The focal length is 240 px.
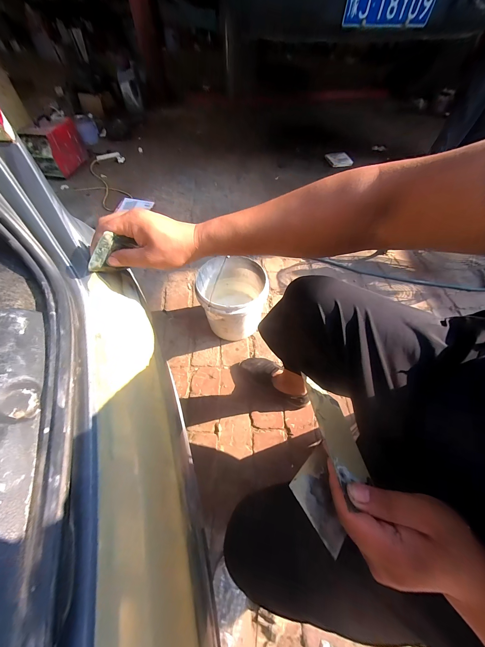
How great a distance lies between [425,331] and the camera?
1.424 ft

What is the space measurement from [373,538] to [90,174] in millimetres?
2317

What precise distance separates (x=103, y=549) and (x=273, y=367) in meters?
0.747

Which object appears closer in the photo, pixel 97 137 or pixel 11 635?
pixel 11 635

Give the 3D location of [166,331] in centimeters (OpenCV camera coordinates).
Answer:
(-32.7, 3.5, 104.9)

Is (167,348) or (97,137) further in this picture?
(97,137)

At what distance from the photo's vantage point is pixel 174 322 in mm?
1078

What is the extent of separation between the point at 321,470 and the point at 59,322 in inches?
13.54

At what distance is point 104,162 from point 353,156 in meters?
1.878

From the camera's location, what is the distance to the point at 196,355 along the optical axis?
1.007 meters

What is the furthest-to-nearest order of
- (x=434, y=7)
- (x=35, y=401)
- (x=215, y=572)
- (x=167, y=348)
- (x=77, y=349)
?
1. (x=434, y=7)
2. (x=167, y=348)
3. (x=215, y=572)
4. (x=77, y=349)
5. (x=35, y=401)

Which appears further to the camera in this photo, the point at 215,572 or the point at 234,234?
the point at 215,572

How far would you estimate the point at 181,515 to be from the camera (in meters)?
0.247

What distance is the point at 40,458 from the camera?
21.5 cm

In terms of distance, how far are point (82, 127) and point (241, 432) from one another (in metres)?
2.384

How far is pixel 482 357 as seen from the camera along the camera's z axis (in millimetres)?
393

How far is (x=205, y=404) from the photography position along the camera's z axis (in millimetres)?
903

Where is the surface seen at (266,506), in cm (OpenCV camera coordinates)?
(3.9, 30.4, 40.5)

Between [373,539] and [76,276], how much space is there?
0.447 m

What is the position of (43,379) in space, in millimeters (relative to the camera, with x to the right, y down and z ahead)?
(-211, 60, 258)

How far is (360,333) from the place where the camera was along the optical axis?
439 millimetres

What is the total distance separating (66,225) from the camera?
32.3 cm

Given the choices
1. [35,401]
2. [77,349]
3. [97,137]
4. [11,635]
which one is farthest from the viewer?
[97,137]
